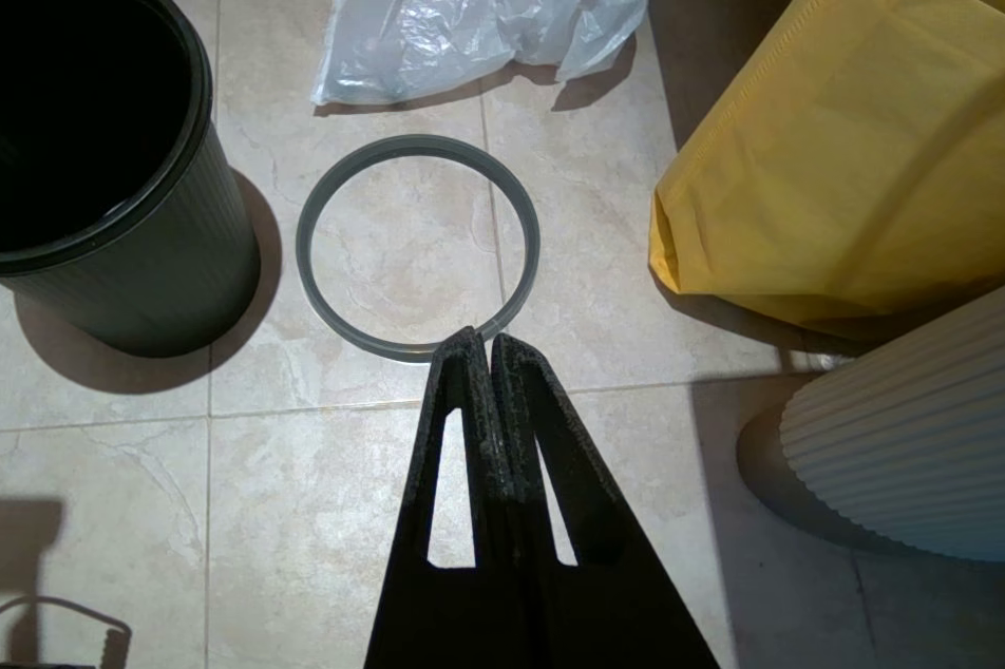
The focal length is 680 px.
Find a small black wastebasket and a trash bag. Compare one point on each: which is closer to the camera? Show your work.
Small black wastebasket: at (30, 165), depth ≈ 62.1 cm
Trash bag: at (410, 49), depth ≈ 72.4 cm
Depths: 62.1 < 72.4
Closer: small black wastebasket
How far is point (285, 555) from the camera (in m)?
0.640
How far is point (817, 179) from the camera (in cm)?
50.0
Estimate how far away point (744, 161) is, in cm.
54.3
